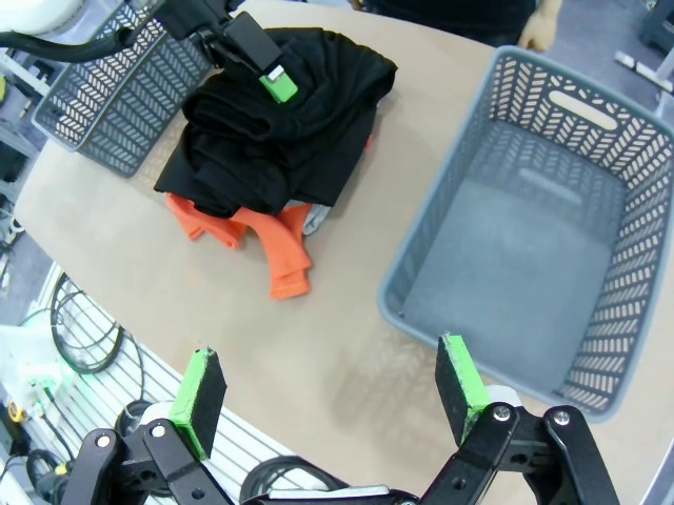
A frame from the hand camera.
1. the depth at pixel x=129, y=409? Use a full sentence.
The z-distance from the camera to pixel x=129, y=409 is 57.7 cm.
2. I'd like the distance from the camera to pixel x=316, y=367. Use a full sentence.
The camera sees pixel x=316, y=367 at a depth of 41.5 cm.
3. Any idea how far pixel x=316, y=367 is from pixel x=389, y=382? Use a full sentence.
A string stretched from pixel x=316, y=367 to pixel x=389, y=382 would measure 8.2 cm.
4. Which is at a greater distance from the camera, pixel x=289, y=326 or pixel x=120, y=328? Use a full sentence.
In this photo, of pixel x=289, y=326 and pixel x=120, y=328, the more distant one is pixel x=120, y=328.
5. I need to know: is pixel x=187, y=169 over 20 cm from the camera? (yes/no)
Yes
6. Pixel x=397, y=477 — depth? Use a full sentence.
Along the camera's viewing axis, pixel x=397, y=477 is 36.8 cm out.
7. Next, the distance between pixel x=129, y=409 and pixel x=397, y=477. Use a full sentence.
The Euclidean distance from pixel x=129, y=409 to pixel x=397, y=477 measures 48.2 cm.
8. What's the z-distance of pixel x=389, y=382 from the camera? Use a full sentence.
Relative to the camera, pixel x=389, y=382 sits at a depth of 39.5 cm.
